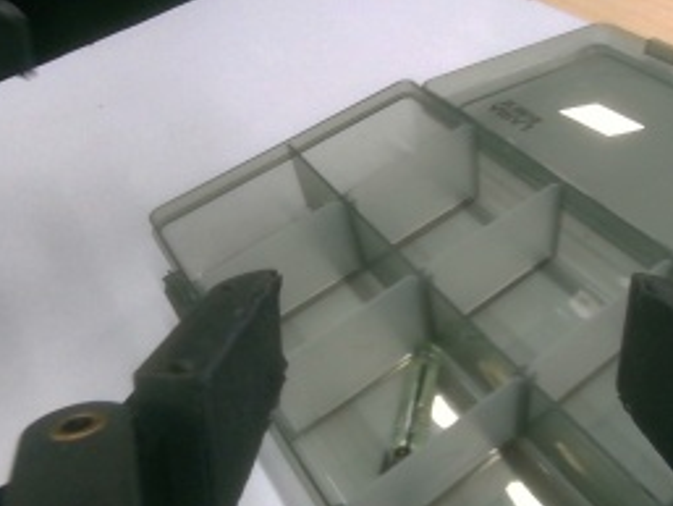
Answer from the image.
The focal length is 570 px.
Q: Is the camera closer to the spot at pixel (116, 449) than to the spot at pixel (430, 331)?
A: yes
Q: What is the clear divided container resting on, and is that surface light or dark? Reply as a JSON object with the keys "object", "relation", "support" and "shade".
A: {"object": "clear divided container", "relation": "on", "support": "white surface", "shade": "light"}
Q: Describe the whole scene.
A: A see-through, grey-tinted plastic organizer with several compartments sits open on a white surface, with its lid off to the upper right. A slim, greenish transparent object lies in one of the compartments, and bright reflections show on the plastic. Dark gripper fingers come into view at the left and right, and a bit of wood-coloured surface shows in the top right corner.
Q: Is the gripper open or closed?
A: It is open.
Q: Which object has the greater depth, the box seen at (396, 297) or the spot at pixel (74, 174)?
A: spot at pixel (74, 174)
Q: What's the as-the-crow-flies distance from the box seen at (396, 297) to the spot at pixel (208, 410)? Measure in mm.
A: 122
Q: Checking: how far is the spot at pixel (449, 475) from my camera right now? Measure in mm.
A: 168
